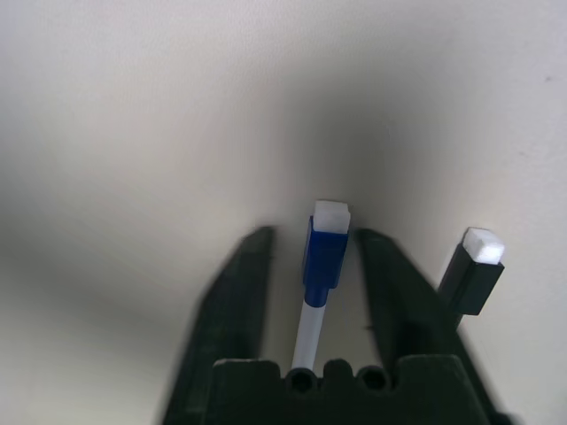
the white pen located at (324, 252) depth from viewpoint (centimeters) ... 12.2
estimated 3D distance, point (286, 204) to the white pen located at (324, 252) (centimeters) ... 2.1
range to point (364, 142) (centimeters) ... 11.1
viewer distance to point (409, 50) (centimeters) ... 9.8
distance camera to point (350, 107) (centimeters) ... 10.6
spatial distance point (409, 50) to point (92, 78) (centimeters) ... 9.4
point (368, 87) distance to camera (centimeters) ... 10.3
